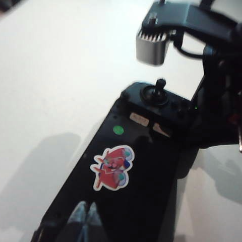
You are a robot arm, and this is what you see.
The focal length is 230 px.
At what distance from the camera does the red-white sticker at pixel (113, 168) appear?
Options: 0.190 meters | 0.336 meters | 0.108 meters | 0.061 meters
0.190 meters
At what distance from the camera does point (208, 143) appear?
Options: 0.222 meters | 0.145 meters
0.222 meters
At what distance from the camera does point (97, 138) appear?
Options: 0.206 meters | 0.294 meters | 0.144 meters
0.206 meters
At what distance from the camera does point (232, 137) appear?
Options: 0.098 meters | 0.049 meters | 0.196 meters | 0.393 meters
0.196 meters
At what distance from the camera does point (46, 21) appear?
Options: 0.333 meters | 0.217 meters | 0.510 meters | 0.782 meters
0.333 meters
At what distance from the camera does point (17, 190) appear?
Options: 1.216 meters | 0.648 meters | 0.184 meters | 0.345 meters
0.184 meters
